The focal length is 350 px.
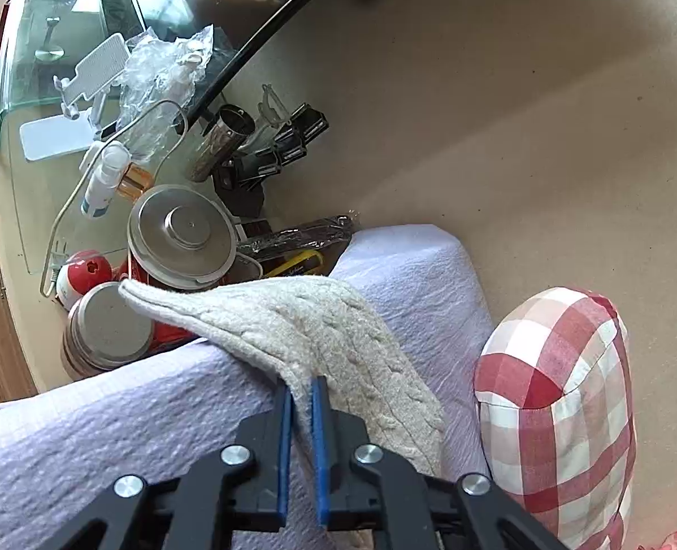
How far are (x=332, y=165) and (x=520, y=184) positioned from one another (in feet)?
0.838

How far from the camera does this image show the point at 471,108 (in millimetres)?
369

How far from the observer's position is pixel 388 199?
0.455 metres

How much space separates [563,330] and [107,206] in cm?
43.0

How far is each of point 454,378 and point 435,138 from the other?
1.007 ft

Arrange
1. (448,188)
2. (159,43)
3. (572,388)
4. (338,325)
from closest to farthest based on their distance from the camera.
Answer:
(338,325)
(572,388)
(159,43)
(448,188)

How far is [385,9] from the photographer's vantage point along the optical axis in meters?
0.375

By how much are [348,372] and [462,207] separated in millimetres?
340

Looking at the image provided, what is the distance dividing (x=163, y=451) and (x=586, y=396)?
275 mm

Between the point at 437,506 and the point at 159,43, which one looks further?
the point at 159,43

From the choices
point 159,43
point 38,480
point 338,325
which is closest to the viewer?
point 38,480

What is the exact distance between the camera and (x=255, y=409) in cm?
10.3

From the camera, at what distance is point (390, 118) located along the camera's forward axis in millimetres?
423

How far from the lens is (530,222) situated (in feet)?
1.215

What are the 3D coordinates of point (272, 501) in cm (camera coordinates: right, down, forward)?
(-1.3, 4.7, 6.0)

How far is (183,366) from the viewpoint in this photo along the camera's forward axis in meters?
0.093

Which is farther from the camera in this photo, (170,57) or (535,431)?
(170,57)

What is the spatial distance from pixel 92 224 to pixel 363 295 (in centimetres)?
31.9

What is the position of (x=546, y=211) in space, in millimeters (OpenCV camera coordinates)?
(247, -79, 356)

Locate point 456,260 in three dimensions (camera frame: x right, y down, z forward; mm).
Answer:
(107, -14, 303)

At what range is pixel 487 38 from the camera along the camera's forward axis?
32.7 cm

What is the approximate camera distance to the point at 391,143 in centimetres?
43.4

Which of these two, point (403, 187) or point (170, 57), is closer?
point (170, 57)
